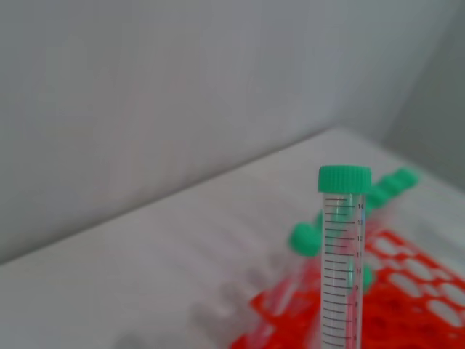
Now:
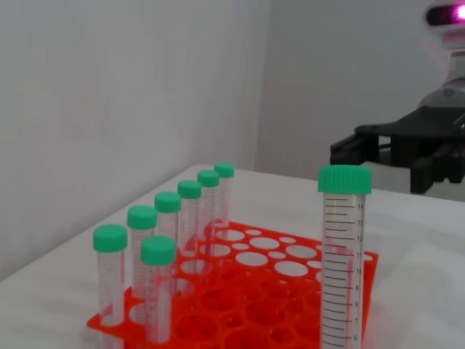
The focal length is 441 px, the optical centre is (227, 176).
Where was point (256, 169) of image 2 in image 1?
[383, 145]
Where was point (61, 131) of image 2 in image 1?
[244, 74]
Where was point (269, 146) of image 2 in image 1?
[407, 126]
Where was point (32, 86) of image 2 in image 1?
[239, 23]
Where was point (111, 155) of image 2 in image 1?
[273, 105]
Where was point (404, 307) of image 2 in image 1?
out of view
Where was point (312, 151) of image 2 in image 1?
[454, 148]
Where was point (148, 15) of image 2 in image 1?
out of view
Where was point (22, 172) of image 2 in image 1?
[201, 106]
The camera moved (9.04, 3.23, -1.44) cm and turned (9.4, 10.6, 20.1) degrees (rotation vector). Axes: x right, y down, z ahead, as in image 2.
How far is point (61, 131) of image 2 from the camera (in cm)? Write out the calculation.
In image 1: (244, 74)
Lens distortion: small
Without the rotation = (244, 74) rotated by (-9.4, -10.6, -20.1) degrees = (140, 160)
Shift in x = 140 - 61 = 79 px
Pixels from centre = 140 - 227 = -87 px
Depth = (focal length × move right - pixels from centre × move ahead) / shift = (441 × 9.04 - (-87) × (-1.44)) / 79 = (3986.64 - 125.28) / 79 = 3861.36 / 79 = 48.9 cm
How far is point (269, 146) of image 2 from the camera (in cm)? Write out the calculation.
In image 1: (407, 126)
Lens distortion: small
Without the rotation = (407, 126) rotated by (-9.4, -10.6, -20.1) degrees = (303, 157)
Shift in x = 303 - 269 = 34 px
Pixels from centre = 303 - 227 = 76 px
Depth = (focal length × move right - pixels from centre × move ahead) / shift = (441 × 9.04 - 76 × (-1.44)) / 34 = (3986.64 - (-109.44)) / 34 = 4096.08 / 34 = 120.5 cm
